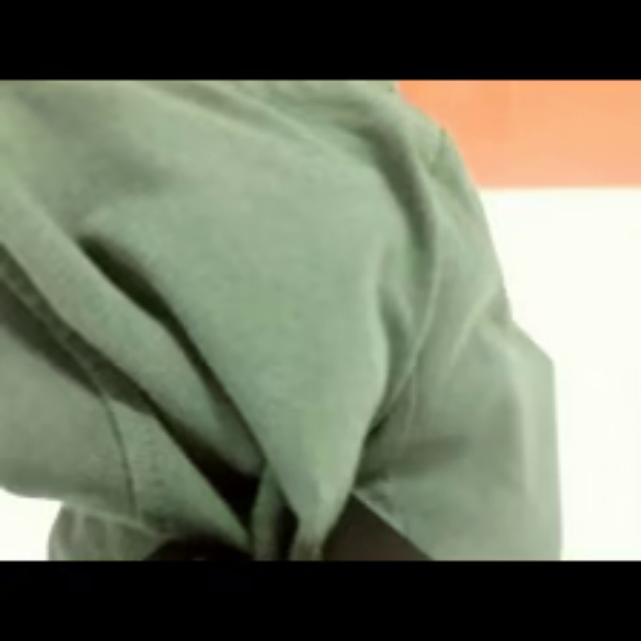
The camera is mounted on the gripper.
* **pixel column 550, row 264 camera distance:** 575 mm.
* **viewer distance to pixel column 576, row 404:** 535 mm.
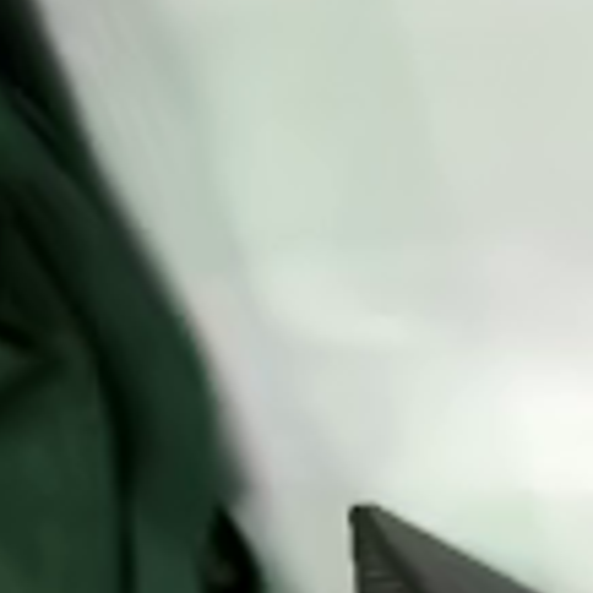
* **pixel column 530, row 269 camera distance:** 190 mm.
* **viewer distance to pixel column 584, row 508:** 203 mm.
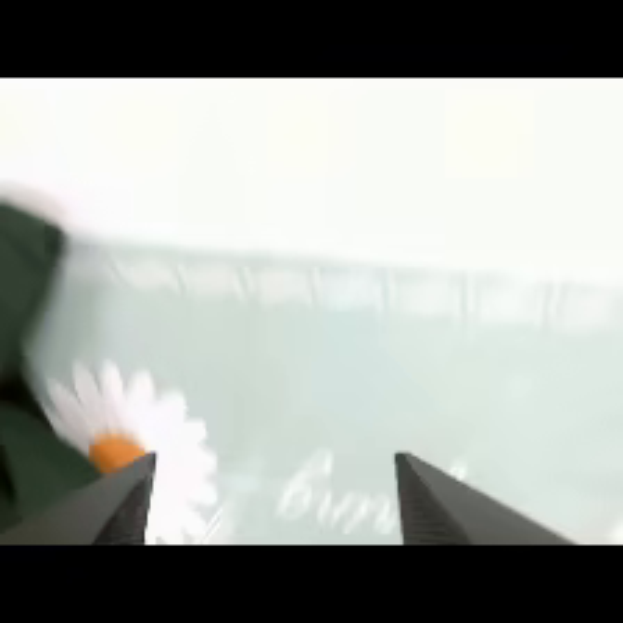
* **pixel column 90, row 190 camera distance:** 348 mm.
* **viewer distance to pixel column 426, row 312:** 317 mm.
